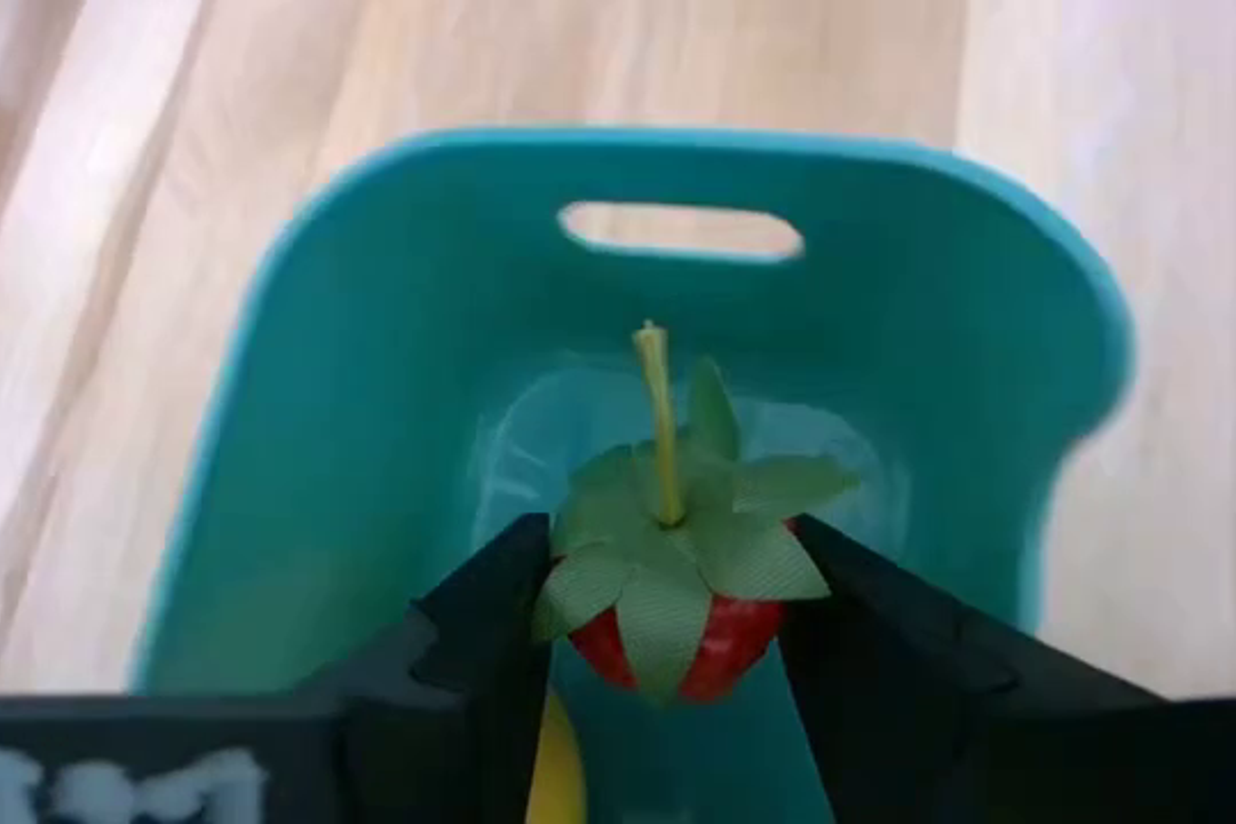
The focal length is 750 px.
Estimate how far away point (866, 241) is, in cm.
9.7
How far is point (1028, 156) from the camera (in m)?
0.139
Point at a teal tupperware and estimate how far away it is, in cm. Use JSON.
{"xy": [918, 344], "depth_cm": 10.9}
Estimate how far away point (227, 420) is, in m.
0.096
